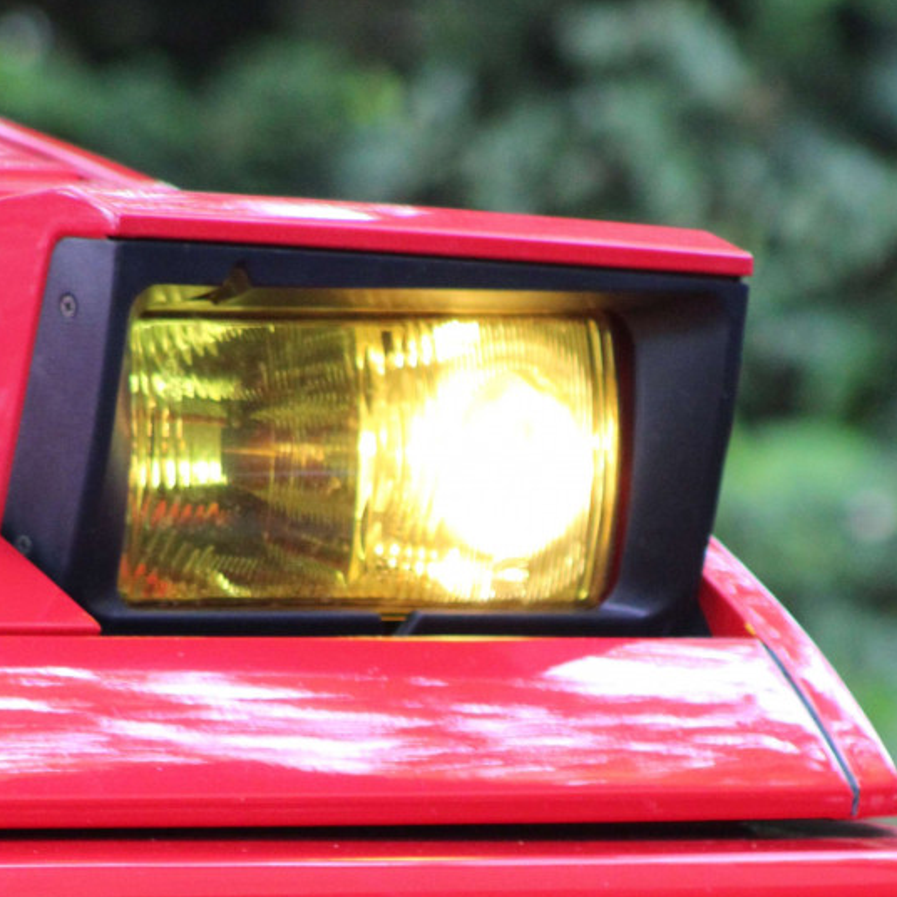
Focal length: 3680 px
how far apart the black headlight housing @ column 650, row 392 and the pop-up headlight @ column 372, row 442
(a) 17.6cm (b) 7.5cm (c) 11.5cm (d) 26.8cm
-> c
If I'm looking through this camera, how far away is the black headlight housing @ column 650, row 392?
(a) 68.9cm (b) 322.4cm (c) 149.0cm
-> c
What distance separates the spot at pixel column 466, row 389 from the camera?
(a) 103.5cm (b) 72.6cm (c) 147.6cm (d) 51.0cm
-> c
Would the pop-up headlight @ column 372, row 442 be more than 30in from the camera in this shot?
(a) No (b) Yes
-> b
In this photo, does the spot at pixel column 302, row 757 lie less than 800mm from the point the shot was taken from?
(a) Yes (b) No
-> b
